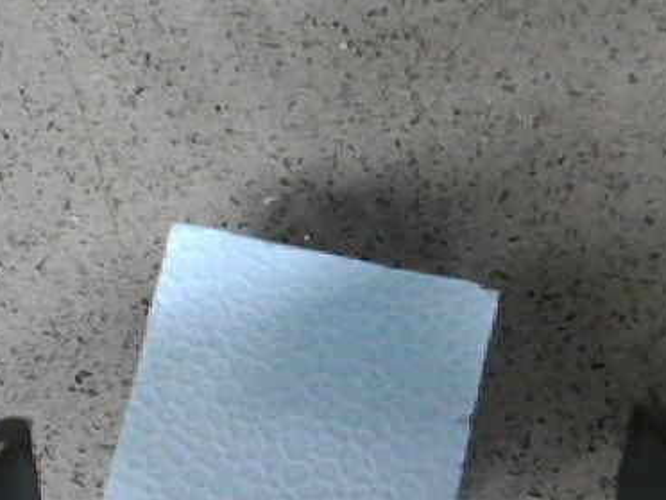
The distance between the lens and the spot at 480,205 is 21.8 centimetres.
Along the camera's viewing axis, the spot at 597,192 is 21.7 centimetres out.
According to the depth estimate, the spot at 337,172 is 22.0 centimetres from the camera.
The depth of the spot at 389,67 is 22.4 centimetres.
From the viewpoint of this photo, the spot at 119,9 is 23.0 centimetres away.
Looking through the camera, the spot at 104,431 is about 21.3 centimetres away.
